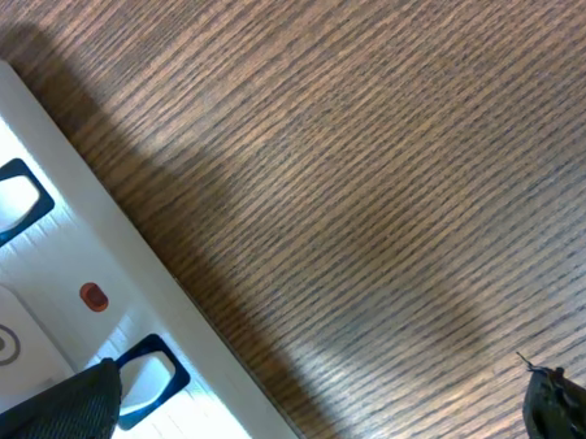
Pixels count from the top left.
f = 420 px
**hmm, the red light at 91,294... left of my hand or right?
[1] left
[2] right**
1

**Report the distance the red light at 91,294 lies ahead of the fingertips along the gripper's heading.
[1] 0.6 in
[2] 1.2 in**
1

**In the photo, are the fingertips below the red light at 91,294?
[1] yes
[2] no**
1

